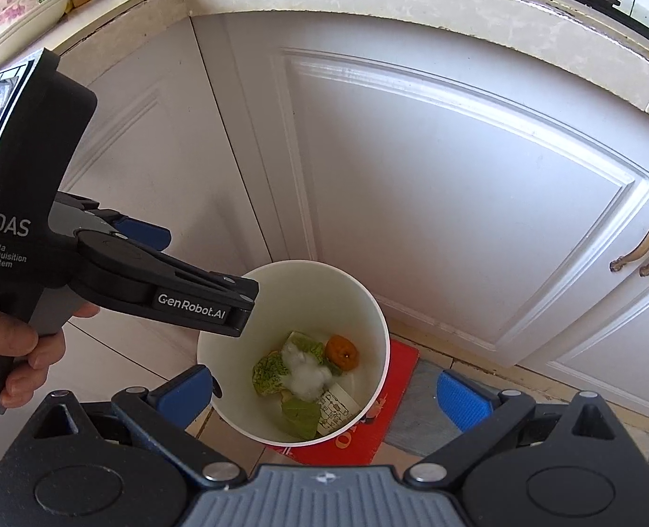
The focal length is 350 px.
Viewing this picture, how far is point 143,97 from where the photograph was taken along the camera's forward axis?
36.4cm

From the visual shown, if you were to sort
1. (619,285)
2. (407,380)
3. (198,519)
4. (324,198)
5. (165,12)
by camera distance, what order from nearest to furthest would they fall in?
(198,519) → (165,12) → (619,285) → (324,198) → (407,380)

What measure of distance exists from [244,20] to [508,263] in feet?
1.576

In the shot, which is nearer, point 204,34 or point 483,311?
point 204,34

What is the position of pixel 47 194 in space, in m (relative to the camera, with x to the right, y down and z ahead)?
(-0.097, -0.026, 0.093)

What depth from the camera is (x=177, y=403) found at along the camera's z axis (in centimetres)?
9.5

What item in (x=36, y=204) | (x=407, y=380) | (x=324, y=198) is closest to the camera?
(x=36, y=204)

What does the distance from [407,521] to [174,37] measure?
19.73 inches

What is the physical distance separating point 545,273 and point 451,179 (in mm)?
204

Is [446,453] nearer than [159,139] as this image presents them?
Yes

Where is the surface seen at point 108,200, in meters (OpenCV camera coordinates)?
(-0.270, -0.084, 0.378)

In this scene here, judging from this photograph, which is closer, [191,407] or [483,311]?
[191,407]

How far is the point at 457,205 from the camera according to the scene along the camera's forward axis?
0.434 meters

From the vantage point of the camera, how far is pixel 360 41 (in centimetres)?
30.7

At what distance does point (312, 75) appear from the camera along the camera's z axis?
1.226ft

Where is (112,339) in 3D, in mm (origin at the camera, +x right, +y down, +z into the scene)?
(-323, 111, 457)

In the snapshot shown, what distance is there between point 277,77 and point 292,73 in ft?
0.084

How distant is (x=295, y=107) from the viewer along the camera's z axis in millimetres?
432

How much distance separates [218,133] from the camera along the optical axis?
1.725ft

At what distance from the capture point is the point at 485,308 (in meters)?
0.591

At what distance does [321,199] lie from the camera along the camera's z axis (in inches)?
22.78

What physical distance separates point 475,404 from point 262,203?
24.60 inches
